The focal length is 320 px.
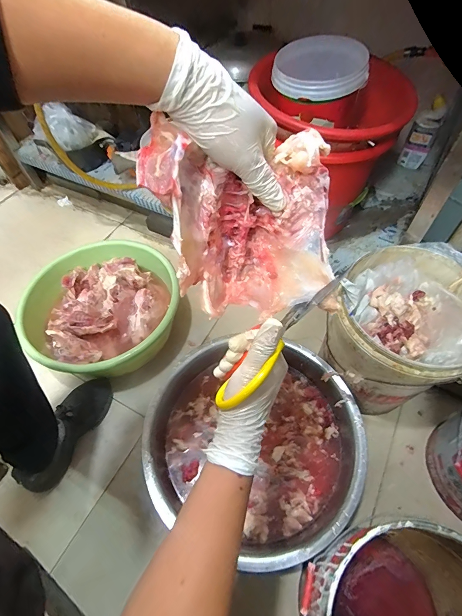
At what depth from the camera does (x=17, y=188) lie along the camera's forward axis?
1403mm

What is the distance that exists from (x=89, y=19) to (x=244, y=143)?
0.128 meters

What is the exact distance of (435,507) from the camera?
72.2 centimetres

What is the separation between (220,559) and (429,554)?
512 mm

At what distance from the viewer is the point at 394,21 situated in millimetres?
1205

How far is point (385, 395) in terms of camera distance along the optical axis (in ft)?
2.381

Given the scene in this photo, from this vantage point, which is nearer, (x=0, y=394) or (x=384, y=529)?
(x=384, y=529)

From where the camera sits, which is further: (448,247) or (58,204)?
(58,204)

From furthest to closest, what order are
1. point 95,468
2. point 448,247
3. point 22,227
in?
point 22,227, point 95,468, point 448,247

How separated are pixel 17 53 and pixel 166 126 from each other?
0.111 m

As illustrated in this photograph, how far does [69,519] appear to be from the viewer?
754 mm

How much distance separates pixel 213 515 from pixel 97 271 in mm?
867

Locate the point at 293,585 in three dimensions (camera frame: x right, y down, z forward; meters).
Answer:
(0.127, 0.561, 0.642)

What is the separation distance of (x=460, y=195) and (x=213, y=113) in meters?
1.008

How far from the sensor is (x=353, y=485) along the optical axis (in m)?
0.642

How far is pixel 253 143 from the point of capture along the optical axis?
0.901ft

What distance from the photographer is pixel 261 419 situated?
13.30 inches

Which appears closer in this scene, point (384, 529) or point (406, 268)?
point (384, 529)

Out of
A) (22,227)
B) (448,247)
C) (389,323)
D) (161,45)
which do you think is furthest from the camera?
(22,227)

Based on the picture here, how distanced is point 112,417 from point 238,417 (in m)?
0.643

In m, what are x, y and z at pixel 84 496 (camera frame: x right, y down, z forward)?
(-0.357, 0.461, 0.776)

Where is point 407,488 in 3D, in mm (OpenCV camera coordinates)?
(420, 428, 755)

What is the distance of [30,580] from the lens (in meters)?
0.366
